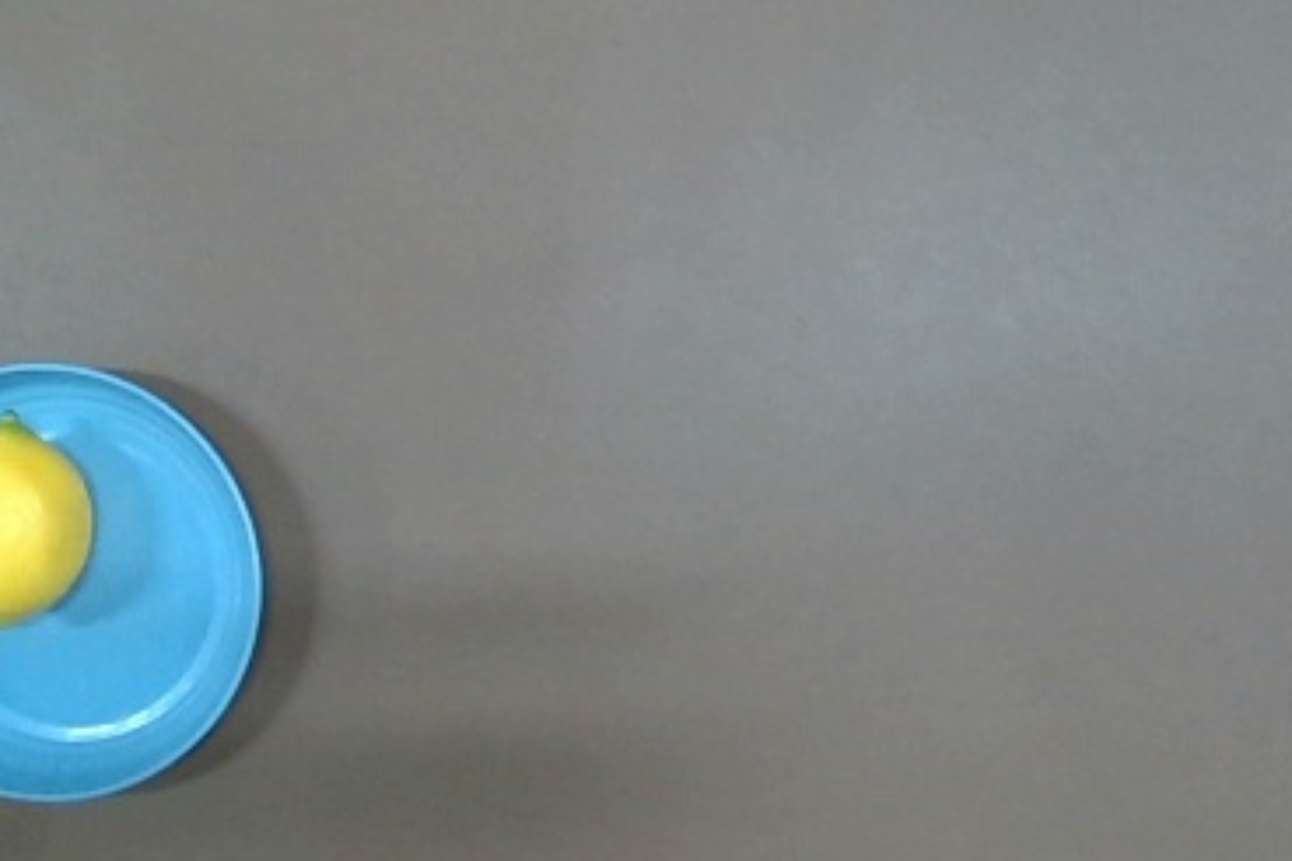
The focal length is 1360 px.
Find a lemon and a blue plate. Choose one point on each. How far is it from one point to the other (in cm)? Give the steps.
Lemon: pixel (12, 505), depth: about 57.2 cm
Blue plate: pixel (75, 705), depth: about 62.4 cm
Gap across the image: about 9.5 cm
Depth gap = 62.4 - 57.2 = 5.2 cm
Distance = sqrt(gap across the image^2 + depth gap^2) = sqrt(9.5^2 + 5.2^2) = 10.8 cm
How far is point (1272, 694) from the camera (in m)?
0.617
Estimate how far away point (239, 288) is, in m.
0.625
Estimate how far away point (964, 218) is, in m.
0.613
